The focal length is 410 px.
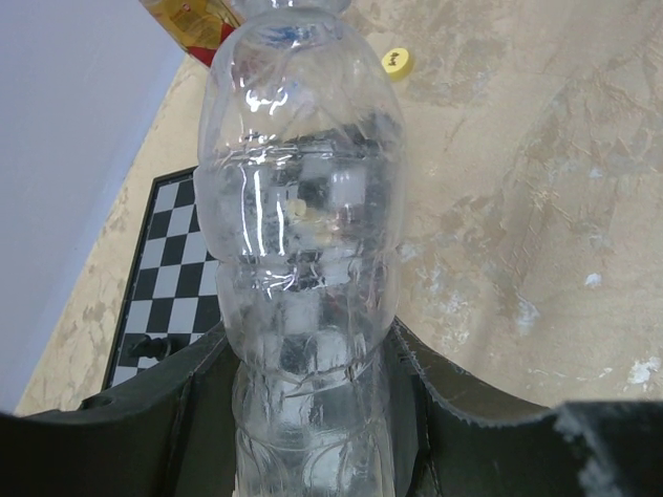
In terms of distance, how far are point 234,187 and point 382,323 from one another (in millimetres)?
48

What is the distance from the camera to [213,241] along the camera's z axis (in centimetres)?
9.5

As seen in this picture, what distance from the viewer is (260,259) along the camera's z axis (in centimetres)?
8.9

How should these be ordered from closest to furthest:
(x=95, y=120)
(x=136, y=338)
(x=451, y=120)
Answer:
(x=451, y=120) < (x=136, y=338) < (x=95, y=120)

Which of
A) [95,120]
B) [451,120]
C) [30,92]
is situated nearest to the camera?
[451,120]

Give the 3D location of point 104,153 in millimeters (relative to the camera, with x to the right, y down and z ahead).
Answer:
(-334, -140, 603)

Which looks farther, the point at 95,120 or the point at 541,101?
the point at 95,120

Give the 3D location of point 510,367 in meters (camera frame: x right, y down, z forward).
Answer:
(0.118, 0.079, 0.266)

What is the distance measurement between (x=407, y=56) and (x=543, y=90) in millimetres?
131

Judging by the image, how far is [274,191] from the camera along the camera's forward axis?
87mm

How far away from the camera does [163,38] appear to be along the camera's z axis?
63.6cm

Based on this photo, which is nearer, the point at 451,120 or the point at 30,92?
the point at 451,120

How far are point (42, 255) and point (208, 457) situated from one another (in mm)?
606

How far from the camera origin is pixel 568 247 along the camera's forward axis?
272 millimetres

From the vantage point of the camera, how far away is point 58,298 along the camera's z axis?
588 mm

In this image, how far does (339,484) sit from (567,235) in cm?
24.9

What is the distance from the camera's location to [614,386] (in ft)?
0.771

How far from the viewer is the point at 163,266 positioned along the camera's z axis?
0.450 meters

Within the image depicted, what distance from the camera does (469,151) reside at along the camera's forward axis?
33.3 centimetres

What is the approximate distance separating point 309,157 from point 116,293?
20.03 inches

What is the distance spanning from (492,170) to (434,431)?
291mm

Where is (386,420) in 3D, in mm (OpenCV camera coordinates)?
(14, 44, 104)

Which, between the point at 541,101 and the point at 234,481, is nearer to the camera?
the point at 234,481
